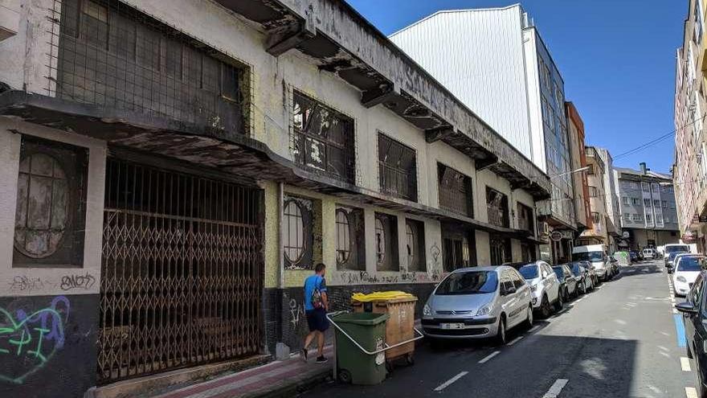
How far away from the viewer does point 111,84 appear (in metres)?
7.24

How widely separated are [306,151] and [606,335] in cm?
816

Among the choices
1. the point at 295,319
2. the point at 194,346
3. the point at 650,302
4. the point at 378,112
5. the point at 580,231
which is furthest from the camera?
the point at 580,231

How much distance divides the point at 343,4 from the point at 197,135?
641cm

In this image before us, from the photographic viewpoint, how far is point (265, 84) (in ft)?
32.9

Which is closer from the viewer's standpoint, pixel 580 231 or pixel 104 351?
pixel 104 351

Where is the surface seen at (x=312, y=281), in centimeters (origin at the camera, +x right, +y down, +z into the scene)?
(-78, 155, 914)

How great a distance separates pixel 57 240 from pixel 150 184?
5.66ft

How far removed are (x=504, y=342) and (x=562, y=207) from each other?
30.3m

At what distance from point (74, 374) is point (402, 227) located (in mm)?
10399

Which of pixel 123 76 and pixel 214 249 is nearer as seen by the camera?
pixel 123 76

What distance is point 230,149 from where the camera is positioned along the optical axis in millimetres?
7566

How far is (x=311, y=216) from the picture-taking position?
1154 cm

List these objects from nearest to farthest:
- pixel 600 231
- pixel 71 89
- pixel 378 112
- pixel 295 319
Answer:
pixel 71 89 → pixel 295 319 → pixel 378 112 → pixel 600 231

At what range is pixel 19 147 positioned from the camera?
231 inches

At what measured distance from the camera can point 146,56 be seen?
7875mm

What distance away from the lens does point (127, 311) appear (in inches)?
296

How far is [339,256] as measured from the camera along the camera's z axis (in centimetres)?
1255

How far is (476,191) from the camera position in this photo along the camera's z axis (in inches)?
838

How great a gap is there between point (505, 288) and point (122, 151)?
8.73m

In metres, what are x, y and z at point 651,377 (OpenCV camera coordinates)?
(4.56, 2.73, 7.41)

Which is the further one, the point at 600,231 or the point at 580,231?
the point at 600,231

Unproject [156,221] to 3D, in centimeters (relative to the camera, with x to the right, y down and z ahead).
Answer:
(-316, 36, 775)
